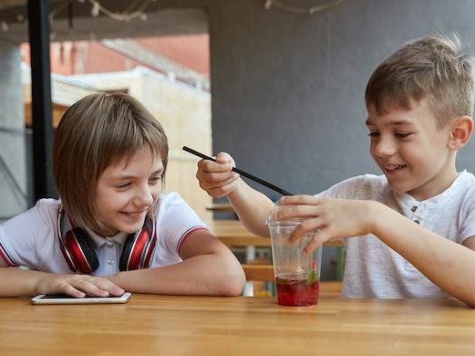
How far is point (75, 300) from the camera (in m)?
1.171
